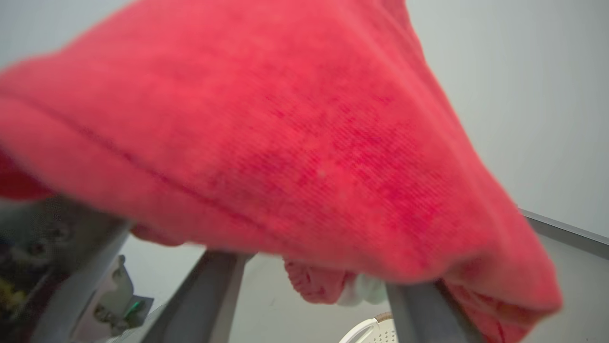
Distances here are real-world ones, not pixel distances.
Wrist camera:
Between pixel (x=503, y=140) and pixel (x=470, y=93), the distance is 148 mm.
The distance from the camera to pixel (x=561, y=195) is 539 mm.
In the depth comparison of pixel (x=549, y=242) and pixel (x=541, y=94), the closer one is pixel (x=541, y=94).
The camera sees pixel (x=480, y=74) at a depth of 563 mm.
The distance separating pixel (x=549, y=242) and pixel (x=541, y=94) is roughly 405 mm.
